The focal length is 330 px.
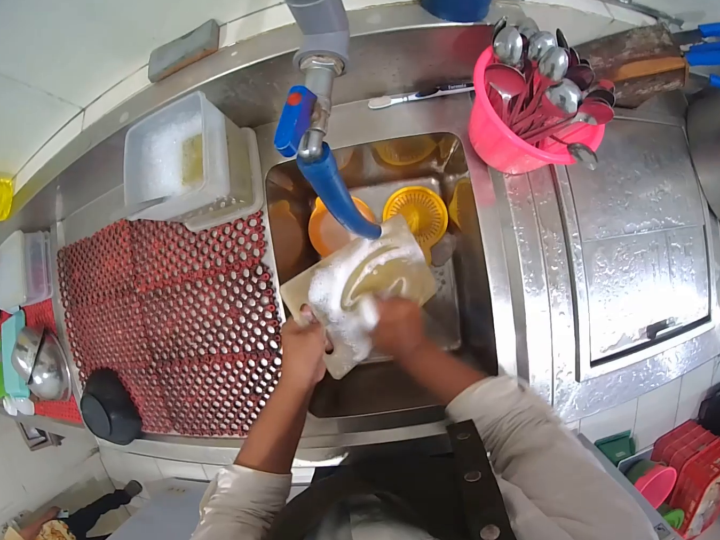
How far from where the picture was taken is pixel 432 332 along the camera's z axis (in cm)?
73.8

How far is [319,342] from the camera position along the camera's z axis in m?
0.39

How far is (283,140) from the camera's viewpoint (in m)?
0.14

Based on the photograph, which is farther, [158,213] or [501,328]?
[501,328]

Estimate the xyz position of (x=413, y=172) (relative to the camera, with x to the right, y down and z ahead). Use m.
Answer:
(0.116, -0.217, 0.700)

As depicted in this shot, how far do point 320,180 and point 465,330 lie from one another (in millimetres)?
595

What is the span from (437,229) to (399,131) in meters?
0.29

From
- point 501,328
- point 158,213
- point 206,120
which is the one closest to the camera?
point 206,120

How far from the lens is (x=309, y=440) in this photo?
502 millimetres

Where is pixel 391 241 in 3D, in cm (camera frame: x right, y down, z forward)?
(4.9, -4.6, 51.4)

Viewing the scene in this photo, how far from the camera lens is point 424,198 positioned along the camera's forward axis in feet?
2.28

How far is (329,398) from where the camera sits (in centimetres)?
53.9

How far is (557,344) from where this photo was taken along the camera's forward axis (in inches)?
16.57

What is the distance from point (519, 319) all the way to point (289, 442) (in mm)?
358

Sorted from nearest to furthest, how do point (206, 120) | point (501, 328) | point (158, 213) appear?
point (206, 120) → point (158, 213) → point (501, 328)

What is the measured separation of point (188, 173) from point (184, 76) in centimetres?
13.1

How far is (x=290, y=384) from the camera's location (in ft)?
1.18

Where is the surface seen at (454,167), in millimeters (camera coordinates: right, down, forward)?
(181, -200, 593)

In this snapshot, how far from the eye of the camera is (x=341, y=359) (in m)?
0.43

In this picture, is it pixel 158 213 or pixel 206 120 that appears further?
pixel 158 213

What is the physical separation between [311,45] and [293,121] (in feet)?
0.20

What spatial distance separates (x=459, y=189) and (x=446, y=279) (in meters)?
0.20
